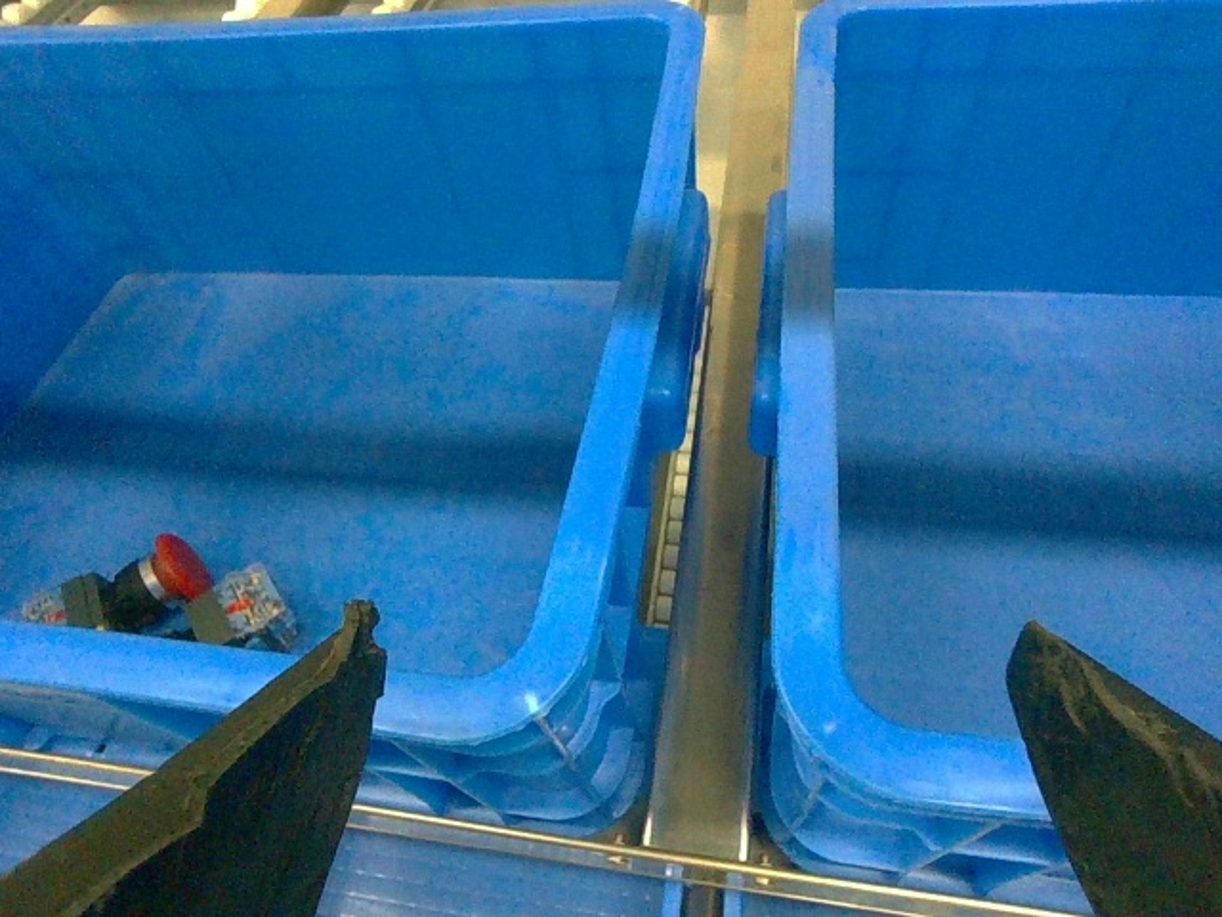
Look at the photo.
Operator: Which way should I slide the picture under the crop box to centre the blue box seen at (x=354, y=281), left or right?
Robot: Right
Operator: A hand reaching in from which edge of the photo is less likely to knock the blue box seen at (x=354, y=281), left or right?
Robot: Right
Operator: Which side of centre would the red cap seen at (x=180, y=572) appear on in a copy of this photo wrongly mirrored left-to-right once, left or right?
Robot: Right
